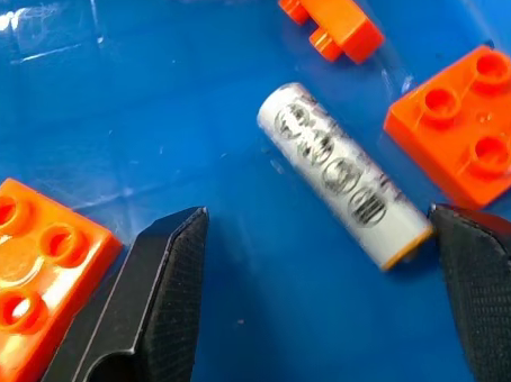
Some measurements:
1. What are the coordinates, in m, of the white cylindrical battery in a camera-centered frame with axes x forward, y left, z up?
(0.096, -0.024, 0.000)
